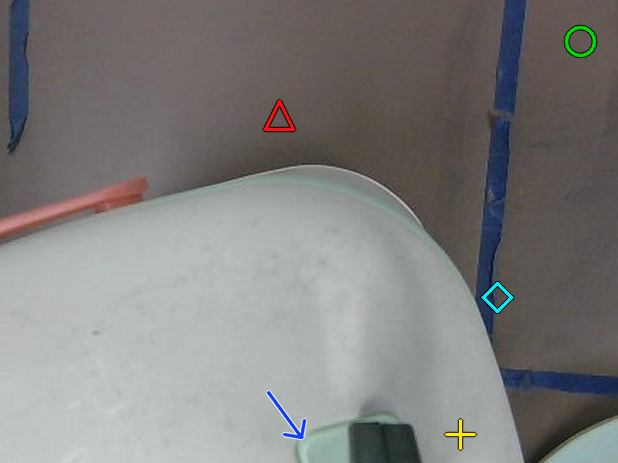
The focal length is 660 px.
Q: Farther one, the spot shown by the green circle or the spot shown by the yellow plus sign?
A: the spot shown by the green circle
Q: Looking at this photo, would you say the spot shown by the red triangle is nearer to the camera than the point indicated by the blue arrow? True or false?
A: false
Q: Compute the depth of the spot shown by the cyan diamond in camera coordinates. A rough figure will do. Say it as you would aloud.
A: thirty-three centimetres
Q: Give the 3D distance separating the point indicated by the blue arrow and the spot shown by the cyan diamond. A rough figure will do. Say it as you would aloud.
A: twenty centimetres
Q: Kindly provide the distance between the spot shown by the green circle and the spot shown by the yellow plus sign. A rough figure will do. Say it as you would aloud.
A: twenty-three centimetres
